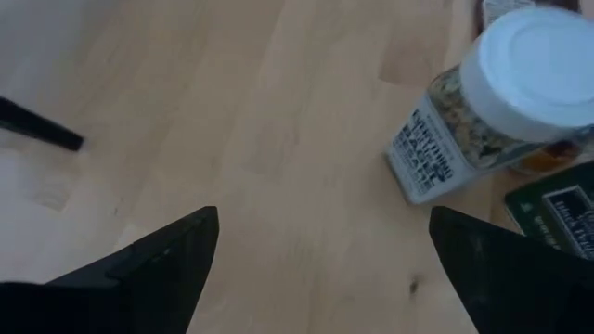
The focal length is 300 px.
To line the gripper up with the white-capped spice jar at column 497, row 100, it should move 5 cm to the right and 4 cm up.
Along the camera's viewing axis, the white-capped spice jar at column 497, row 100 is 9 cm out.
